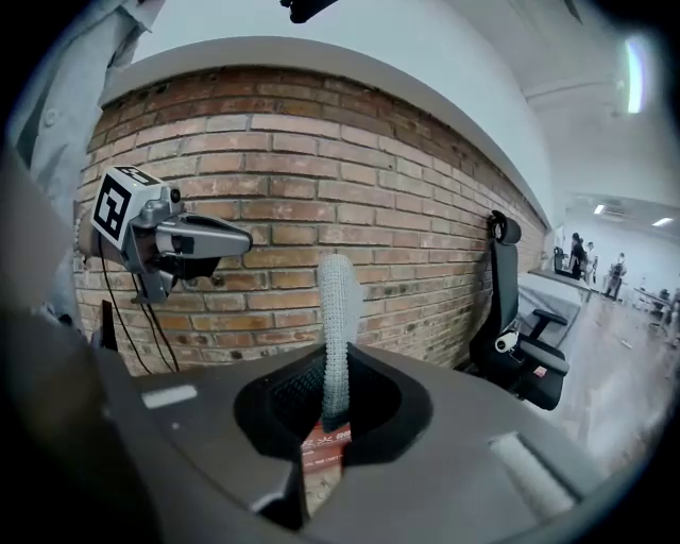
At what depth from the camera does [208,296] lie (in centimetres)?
35.6

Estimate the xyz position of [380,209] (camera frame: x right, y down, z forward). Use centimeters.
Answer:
(12.4, -17.7, 46.5)

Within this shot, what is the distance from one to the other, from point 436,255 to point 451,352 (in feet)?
2.280

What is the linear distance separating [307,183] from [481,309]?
123.8 cm

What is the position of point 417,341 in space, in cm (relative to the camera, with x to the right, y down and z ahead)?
(35.2, 34.0, 65.9)

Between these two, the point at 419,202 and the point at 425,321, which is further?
the point at 425,321

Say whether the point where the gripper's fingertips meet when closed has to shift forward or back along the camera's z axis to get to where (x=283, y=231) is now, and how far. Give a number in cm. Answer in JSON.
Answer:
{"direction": "forward", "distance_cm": 28.4}

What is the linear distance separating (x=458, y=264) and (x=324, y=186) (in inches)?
26.40

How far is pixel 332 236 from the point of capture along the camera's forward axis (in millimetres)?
435

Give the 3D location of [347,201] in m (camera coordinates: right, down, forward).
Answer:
(0.021, -0.186, 0.429)

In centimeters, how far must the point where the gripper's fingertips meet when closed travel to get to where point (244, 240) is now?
14.9

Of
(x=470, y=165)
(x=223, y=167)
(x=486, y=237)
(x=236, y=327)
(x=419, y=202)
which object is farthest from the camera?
(x=486, y=237)

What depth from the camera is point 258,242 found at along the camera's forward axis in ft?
1.231

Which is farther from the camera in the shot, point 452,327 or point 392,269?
point 452,327

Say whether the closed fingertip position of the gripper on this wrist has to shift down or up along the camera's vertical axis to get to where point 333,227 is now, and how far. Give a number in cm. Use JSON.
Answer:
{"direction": "up", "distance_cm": 16.2}

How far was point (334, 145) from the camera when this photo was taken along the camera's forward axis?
381mm

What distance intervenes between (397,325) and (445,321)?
331 millimetres

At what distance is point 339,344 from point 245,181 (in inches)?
16.73

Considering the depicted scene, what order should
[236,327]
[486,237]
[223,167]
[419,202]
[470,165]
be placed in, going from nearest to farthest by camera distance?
[223,167] → [236,327] → [419,202] → [470,165] → [486,237]

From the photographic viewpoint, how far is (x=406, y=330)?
61.5 cm

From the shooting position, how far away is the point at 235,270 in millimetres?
369

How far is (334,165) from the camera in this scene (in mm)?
395

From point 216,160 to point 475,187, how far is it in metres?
1.036

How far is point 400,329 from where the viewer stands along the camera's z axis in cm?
60.1

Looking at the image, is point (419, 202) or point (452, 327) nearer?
point (419, 202)

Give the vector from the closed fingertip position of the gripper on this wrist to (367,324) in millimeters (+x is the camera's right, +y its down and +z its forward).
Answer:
(100, 146, 431)

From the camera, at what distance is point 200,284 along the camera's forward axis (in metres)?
0.343
